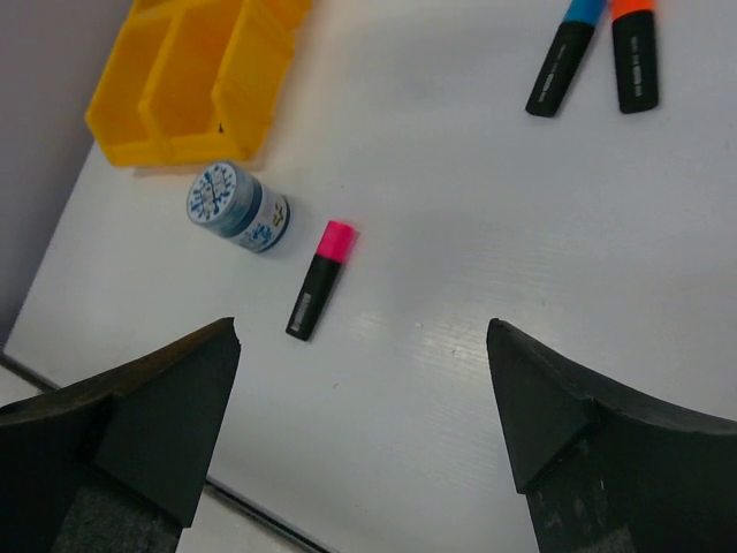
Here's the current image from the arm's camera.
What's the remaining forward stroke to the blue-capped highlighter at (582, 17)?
0.283 m
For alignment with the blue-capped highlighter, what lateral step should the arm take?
0.157 m to the right
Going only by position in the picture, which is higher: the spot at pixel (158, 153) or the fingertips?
the spot at pixel (158, 153)
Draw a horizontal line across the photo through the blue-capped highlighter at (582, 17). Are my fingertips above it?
no
